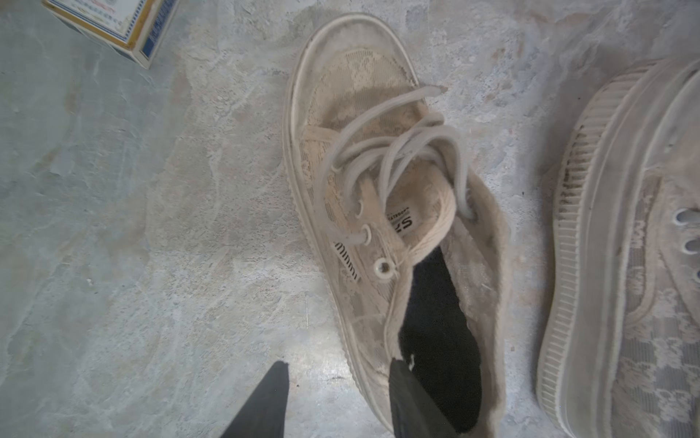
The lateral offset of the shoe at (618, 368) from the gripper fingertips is 18.9 centimeters to the right.
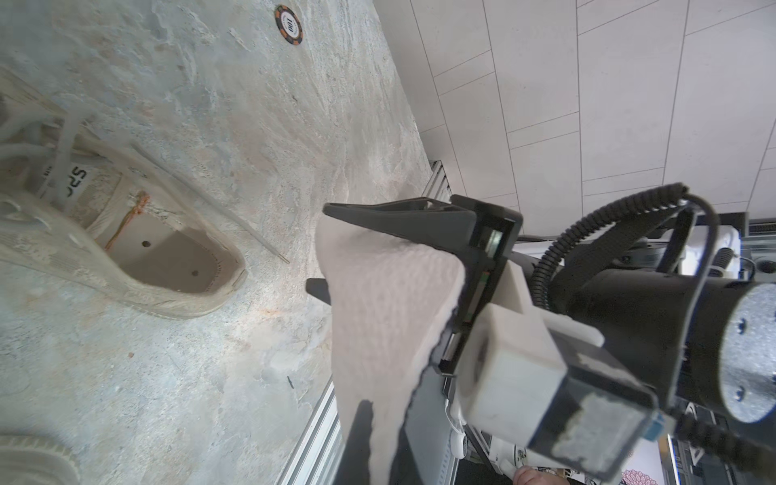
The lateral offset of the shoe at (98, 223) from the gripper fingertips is 17.9 centimeters to the left.
